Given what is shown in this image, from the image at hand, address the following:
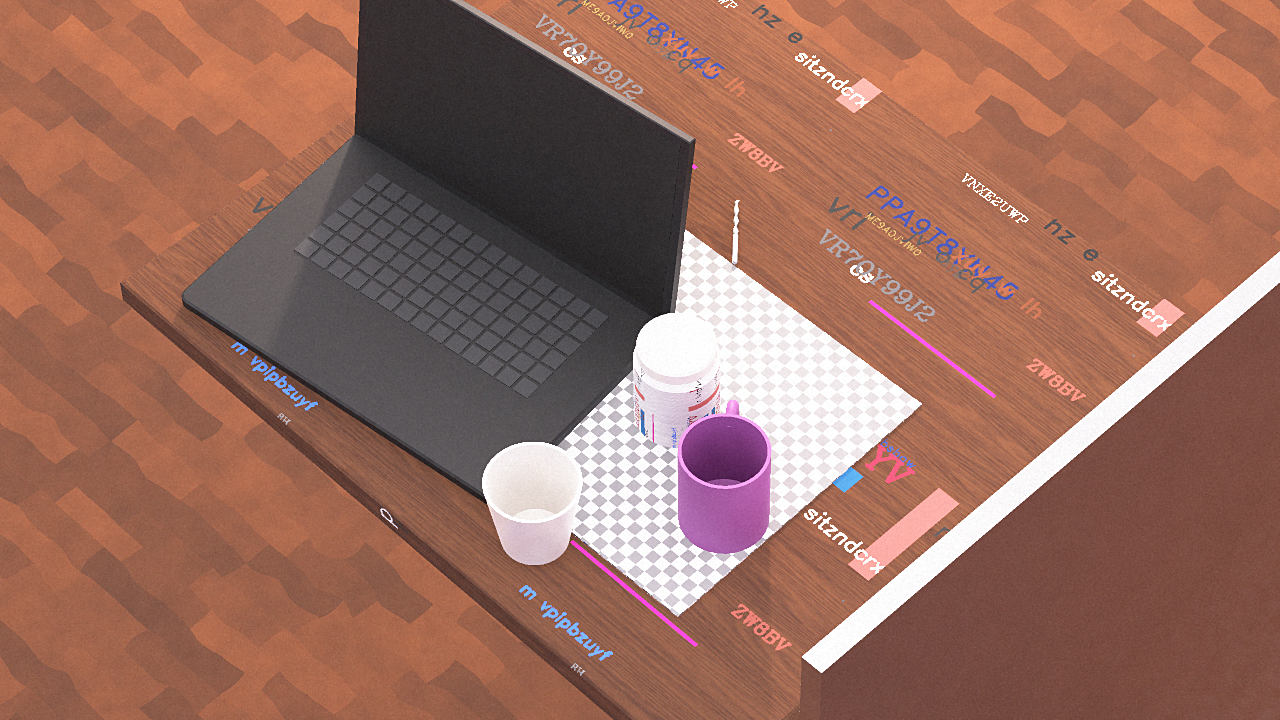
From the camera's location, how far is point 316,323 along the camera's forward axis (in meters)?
3.668

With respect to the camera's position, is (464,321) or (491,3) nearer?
(464,321)

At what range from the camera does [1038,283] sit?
370.4 cm

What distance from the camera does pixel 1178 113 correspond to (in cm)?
481.3

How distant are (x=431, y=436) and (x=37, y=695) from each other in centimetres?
92.0

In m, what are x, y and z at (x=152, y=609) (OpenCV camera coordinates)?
(-0.505, 0.258, 4.416)

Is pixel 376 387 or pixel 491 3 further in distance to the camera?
pixel 491 3

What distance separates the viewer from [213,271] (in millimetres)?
3704

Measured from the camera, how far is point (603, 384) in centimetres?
362.5

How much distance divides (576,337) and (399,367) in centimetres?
15.4

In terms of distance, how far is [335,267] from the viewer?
3.704 m

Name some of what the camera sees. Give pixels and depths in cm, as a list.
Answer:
- laptop (464,243): 372.0 cm
- cup (533,500): 354.9 cm

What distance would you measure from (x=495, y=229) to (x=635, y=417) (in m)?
0.240

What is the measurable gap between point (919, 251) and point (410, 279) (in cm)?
44.5

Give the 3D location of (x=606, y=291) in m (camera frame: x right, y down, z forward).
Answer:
(-0.029, -0.059, 3.686)

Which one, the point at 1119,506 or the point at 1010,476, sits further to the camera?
the point at 1010,476

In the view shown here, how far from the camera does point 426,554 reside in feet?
11.673

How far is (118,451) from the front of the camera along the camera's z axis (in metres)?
4.540
